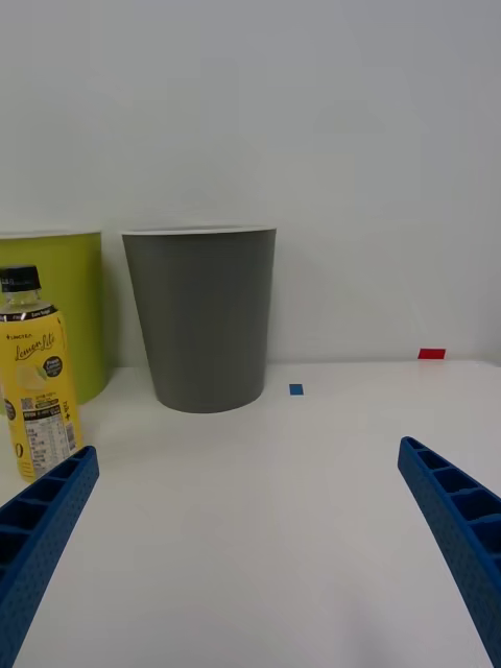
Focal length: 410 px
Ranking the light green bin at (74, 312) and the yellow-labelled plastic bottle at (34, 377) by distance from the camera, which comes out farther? The light green bin
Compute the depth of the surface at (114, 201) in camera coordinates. 62 cm
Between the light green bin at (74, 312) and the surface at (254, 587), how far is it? 38 cm
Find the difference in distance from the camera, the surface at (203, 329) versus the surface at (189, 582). 20 cm
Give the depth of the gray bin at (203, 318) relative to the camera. 48 cm
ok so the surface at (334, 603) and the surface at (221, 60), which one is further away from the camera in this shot The surface at (221, 60)
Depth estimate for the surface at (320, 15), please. 53 cm
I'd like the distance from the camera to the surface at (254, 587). 28 cm
